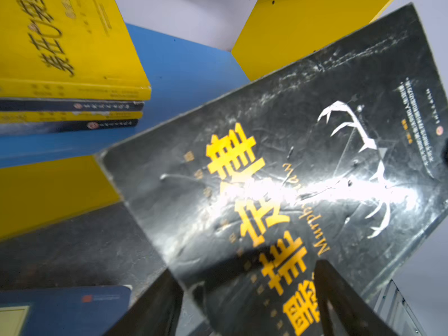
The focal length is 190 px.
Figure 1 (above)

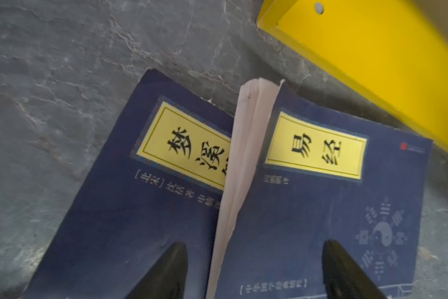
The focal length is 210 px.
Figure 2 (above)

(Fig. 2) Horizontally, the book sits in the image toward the right.
